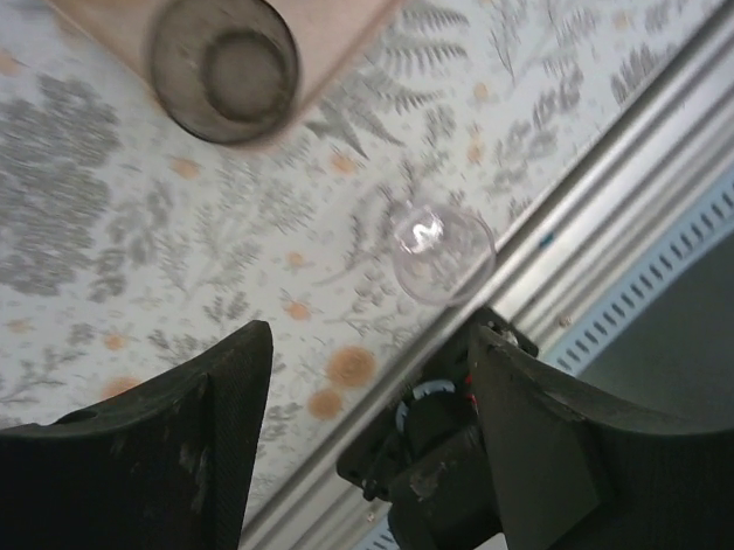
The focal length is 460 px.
Measured from the camera, the surface at (82, 395) is 36 centimeters away.
Of the surface at (99, 57) and the surface at (47, 324), the shallower in depth is the surface at (99, 57).
The camera is separated from the surface at (62, 151) by 30 centimeters.
